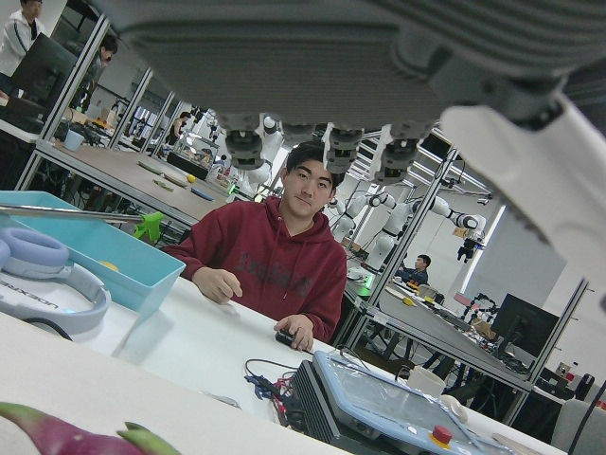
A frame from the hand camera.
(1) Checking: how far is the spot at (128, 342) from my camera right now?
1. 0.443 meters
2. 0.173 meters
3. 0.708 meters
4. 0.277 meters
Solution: 3
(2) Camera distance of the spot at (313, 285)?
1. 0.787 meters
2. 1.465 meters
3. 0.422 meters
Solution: 2
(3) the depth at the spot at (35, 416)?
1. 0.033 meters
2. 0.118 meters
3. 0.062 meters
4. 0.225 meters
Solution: 4
